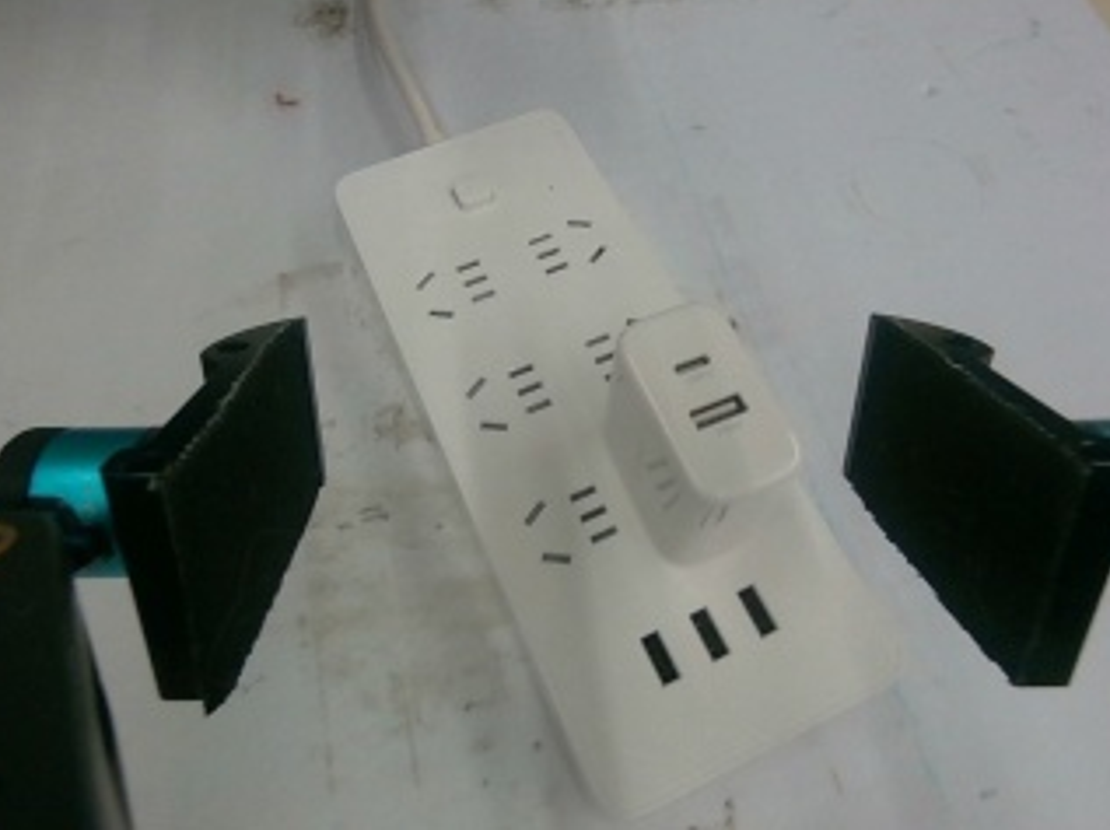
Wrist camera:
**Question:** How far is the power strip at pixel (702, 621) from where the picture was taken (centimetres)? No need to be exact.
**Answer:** Approximately 19 centimeters

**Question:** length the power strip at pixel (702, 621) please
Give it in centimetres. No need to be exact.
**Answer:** Approximately 21 centimeters

